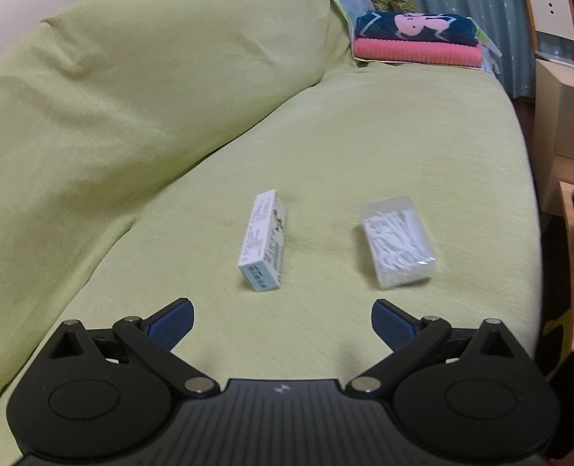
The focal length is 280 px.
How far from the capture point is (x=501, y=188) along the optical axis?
0.911ft

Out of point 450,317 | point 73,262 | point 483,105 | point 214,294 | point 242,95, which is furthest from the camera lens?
point 242,95

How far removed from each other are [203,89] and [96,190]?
11.48 inches

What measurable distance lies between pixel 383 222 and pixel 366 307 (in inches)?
3.37

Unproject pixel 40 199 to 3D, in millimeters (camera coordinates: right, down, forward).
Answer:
(-370, -51, 306)

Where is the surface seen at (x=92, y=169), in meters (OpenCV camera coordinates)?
(-0.315, -0.104, 0.376)

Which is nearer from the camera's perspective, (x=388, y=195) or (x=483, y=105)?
(x=388, y=195)

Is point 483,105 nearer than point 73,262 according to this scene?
No

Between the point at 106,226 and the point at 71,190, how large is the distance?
0.099 metres

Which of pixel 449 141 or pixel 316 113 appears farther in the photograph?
pixel 316 113

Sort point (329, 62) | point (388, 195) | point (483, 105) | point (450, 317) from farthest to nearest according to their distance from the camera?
point (329, 62), point (483, 105), point (388, 195), point (450, 317)

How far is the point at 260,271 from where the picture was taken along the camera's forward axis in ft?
0.829

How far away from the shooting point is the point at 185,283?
0.307 m

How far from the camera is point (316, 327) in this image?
8.92 inches

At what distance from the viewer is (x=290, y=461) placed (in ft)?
0.123

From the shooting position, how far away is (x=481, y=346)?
0.068 metres

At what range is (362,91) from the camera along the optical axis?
632 millimetres

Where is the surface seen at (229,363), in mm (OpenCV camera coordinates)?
(-48, 108, 215)

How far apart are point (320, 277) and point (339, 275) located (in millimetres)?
18

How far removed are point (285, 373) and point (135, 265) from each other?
280mm

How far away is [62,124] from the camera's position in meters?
0.326

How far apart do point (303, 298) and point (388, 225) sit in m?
0.105

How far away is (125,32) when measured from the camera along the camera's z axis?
356 millimetres
